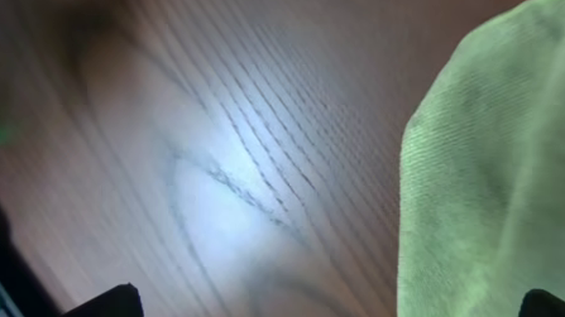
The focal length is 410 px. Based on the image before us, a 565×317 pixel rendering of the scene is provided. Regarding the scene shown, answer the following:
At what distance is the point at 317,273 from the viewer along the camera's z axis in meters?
0.245

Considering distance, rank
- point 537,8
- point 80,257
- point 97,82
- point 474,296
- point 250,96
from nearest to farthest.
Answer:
point 537,8 → point 474,296 → point 250,96 → point 97,82 → point 80,257

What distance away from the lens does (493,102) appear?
0.647ft

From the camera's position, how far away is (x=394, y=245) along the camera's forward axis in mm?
225

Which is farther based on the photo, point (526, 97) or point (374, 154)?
point (374, 154)

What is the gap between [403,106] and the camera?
0.703 ft

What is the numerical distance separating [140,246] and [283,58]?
0.162 m

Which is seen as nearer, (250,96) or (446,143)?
(446,143)

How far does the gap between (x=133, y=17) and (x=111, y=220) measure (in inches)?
5.41

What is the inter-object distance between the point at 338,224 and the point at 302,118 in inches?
2.55

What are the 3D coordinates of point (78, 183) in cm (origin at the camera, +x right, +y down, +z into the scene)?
(-14.2, 1.8, 30.4)

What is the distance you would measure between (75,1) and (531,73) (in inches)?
11.05

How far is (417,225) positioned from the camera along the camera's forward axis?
219 millimetres

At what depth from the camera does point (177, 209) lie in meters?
0.276

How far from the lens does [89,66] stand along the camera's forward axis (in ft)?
0.944

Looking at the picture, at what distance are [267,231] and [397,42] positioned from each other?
0.134 m

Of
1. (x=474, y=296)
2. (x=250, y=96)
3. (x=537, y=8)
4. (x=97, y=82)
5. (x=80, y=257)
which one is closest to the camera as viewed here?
(x=537, y=8)

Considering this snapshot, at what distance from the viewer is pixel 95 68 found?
286 millimetres

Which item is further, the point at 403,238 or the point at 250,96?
the point at 250,96

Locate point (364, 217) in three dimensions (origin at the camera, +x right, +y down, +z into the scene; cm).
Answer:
(4.7, 3.4, 23.0)

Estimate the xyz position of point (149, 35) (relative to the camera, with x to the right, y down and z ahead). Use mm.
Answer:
(-82, -76, 267)

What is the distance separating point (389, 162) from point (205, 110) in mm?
117

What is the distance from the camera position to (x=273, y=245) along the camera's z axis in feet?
0.831
